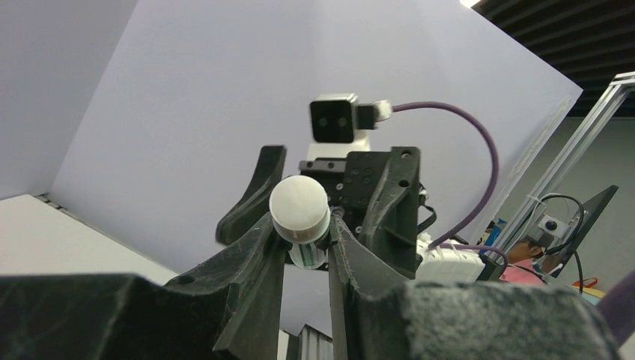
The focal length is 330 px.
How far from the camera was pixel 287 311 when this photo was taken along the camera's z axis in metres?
0.866

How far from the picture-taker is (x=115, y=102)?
77.3 cm

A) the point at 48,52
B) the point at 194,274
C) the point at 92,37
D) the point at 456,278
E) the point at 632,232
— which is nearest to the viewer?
the point at 194,274

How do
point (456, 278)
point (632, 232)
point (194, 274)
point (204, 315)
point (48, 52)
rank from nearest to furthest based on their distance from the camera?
point (204, 315) < point (194, 274) < point (456, 278) < point (48, 52) < point (632, 232)

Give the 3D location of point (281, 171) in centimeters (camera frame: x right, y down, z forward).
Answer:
(-3.0, -1.1, 27.8)

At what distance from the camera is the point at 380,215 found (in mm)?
195

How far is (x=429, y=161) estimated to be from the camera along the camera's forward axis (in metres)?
0.845

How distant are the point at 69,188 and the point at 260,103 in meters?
0.532

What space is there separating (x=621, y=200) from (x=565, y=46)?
1.381 metres

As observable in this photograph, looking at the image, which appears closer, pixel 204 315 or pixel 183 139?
pixel 204 315

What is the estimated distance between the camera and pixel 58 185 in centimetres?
80.9

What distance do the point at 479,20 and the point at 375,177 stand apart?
2.413 feet

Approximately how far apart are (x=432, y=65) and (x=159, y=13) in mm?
656

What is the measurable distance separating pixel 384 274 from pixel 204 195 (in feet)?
2.615

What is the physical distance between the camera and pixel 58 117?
2.319ft

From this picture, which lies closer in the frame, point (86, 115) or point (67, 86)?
point (67, 86)

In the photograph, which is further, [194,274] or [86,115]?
[86,115]

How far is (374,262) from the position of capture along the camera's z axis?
8.9cm

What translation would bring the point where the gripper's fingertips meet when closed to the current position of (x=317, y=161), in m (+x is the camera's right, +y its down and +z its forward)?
(0.007, -0.037, 0.146)

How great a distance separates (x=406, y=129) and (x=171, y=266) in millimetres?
706

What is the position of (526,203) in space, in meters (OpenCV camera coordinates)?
(0.506, 0.047, 0.773)

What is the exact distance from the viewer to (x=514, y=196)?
2.916 ft

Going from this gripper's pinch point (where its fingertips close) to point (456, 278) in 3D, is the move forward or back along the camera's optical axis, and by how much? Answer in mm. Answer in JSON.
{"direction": "forward", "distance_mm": 332}

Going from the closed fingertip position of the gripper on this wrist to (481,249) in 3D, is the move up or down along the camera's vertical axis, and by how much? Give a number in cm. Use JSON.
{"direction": "down", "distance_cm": 8.8}

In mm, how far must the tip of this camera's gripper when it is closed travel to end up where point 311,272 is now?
729

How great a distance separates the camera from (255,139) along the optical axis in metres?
0.800

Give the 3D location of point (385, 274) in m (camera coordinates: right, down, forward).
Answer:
(0.017, 0.022, 0.080)
